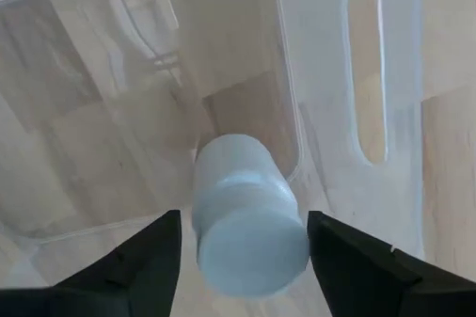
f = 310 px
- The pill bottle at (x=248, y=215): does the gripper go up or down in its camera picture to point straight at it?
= up
